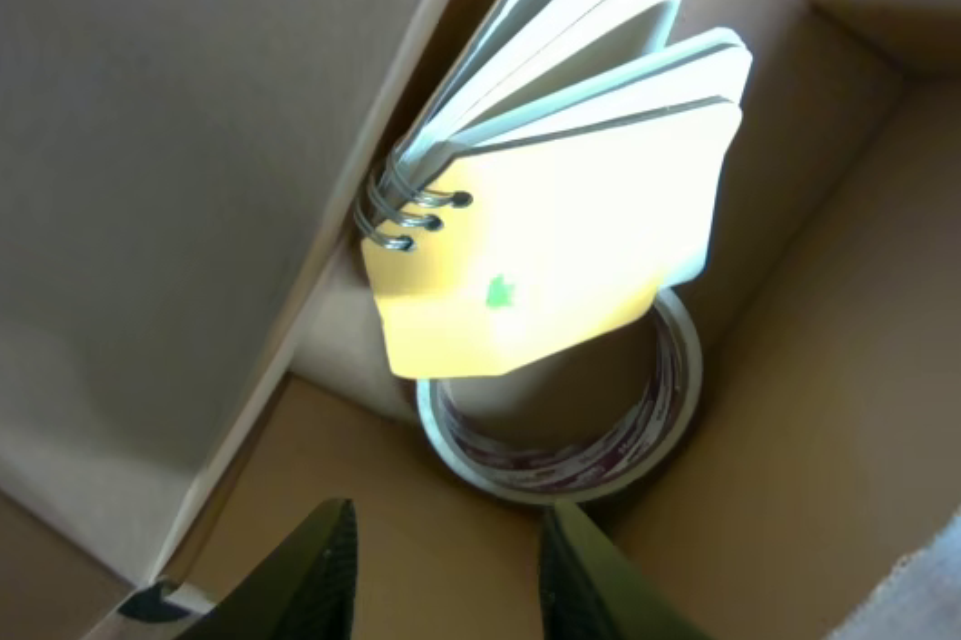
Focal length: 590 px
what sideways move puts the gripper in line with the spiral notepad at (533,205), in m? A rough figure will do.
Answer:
right 0.02
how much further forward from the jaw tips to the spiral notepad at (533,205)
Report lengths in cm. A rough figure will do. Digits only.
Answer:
4
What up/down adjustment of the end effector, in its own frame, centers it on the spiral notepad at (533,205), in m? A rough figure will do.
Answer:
up 0.04
